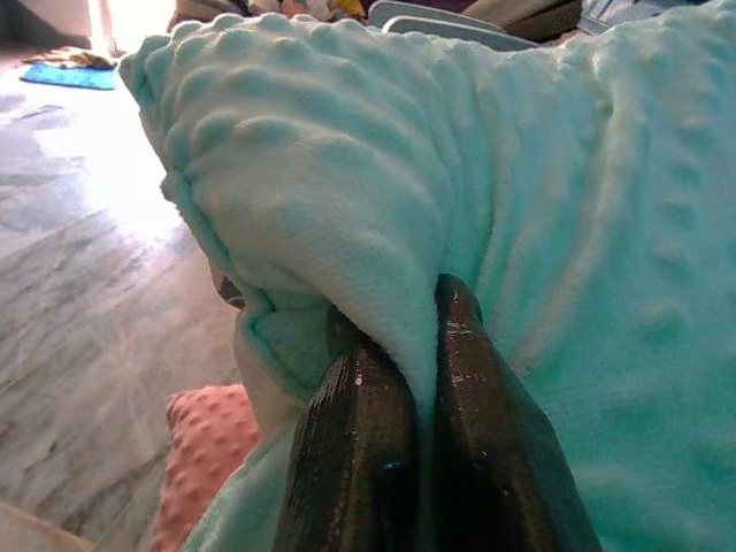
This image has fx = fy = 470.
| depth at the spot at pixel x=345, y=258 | 7 cm |
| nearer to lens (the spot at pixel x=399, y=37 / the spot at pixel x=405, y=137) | The spot at pixel x=405, y=137 |
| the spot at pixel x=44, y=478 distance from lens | 72 cm |
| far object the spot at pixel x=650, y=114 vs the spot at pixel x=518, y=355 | The spot at pixel x=650, y=114 |
